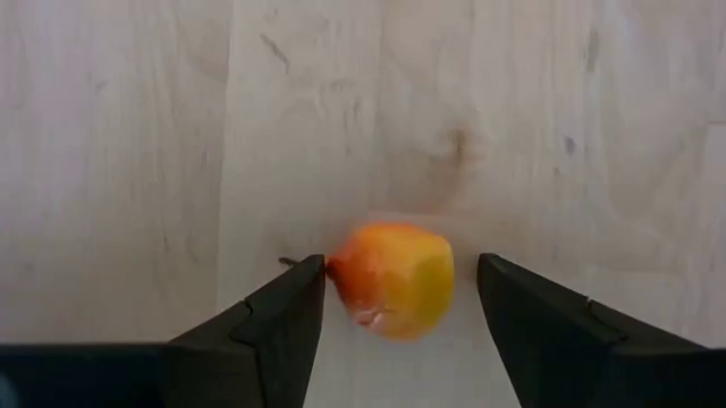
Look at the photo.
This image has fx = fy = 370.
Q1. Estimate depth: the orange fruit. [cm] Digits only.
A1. 9.7

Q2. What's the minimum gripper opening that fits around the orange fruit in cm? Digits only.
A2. 3.4

